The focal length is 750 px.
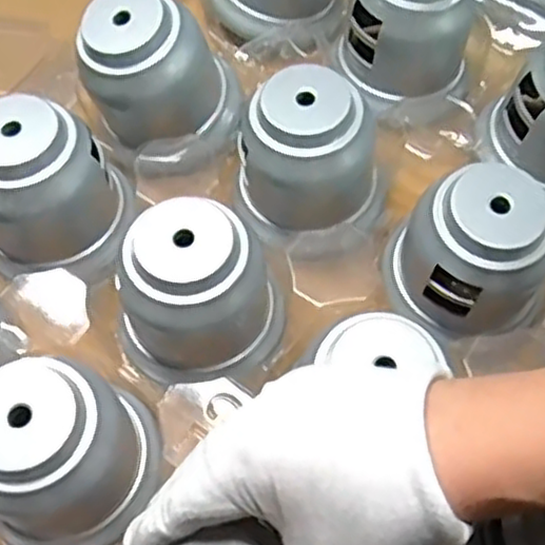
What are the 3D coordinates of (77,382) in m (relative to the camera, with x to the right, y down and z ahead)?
(-0.085, 0.048, 0.331)

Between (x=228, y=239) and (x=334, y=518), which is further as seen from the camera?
(x=228, y=239)

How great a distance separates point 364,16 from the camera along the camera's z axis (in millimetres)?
450

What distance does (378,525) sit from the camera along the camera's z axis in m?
0.24

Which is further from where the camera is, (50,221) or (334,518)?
(50,221)

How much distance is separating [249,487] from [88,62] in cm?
27.0

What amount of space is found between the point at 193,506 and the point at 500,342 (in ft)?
0.60

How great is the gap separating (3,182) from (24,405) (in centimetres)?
12.4

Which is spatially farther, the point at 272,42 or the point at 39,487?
the point at 272,42

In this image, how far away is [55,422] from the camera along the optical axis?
1.044 ft

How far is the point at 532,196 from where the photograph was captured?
14.24 inches

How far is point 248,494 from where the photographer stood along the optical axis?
10.18 inches

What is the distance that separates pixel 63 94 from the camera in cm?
47.8

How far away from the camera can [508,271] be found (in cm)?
35.1

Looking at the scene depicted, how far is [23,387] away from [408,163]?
264 millimetres

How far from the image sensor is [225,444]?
0.26 m

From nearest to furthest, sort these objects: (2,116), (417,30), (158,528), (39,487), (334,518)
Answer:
(334,518) < (158,528) < (39,487) < (2,116) < (417,30)

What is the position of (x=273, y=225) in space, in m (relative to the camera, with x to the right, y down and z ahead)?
(0.001, -0.027, 0.438)

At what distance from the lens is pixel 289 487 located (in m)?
0.25

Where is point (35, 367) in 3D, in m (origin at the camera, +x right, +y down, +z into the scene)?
(-0.103, 0.041, 0.331)

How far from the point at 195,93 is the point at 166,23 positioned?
0.05 m

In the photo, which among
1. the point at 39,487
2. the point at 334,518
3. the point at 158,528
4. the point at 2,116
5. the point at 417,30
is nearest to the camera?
the point at 334,518

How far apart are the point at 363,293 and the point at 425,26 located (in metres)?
0.17
